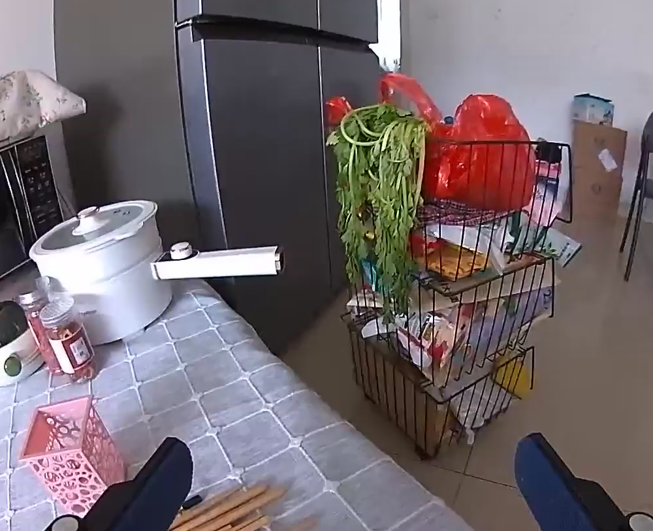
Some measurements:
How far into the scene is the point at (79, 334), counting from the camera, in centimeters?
49.1 cm
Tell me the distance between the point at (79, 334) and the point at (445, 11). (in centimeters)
285.0 cm
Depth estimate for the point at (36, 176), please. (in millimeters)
657 mm
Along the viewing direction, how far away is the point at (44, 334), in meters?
0.488 m
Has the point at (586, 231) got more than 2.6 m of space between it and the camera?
no
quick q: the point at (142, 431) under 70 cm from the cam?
yes
